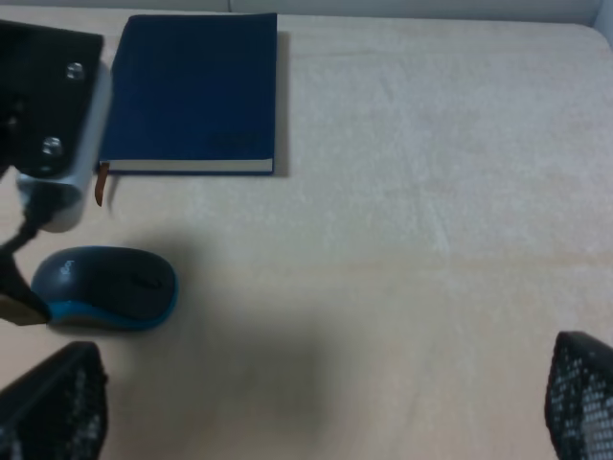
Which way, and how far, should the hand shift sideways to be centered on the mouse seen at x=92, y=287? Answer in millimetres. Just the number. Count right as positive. -139
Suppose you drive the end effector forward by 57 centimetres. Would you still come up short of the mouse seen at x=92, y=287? no
